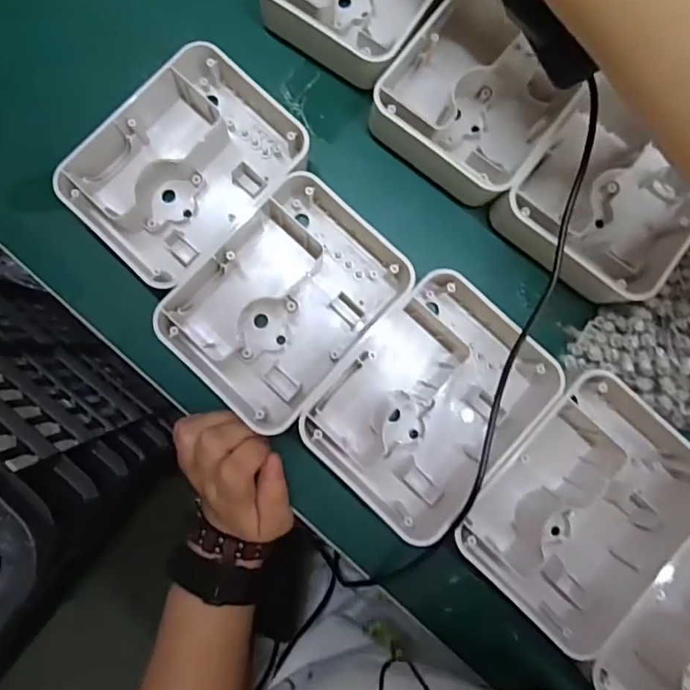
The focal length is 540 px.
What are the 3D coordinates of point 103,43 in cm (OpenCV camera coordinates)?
(-17.0, -21.2, 34.2)

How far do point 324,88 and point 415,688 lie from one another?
0.335m

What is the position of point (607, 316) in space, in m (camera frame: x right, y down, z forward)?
(0.159, -0.020, 0.341)

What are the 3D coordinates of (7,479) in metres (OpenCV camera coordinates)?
(-0.172, 0.066, 0.273)

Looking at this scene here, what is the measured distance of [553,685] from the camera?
1.169ft

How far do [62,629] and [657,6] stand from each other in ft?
3.941

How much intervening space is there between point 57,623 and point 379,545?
92.0 centimetres

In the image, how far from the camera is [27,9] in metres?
0.336

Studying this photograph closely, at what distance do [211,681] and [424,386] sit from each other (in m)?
0.214

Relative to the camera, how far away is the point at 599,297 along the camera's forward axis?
0.339 meters

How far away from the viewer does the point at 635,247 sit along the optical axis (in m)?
0.345

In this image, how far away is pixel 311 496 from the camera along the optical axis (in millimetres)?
344

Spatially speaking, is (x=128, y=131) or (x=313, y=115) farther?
(x=313, y=115)

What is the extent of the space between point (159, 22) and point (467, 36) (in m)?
0.213

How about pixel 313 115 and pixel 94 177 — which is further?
pixel 313 115

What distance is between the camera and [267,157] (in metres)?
0.332

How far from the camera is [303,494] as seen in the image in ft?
1.127

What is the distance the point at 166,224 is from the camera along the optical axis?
0.323 meters

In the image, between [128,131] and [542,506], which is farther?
[542,506]

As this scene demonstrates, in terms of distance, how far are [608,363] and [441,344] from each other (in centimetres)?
9.7

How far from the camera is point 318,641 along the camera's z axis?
1.265 feet
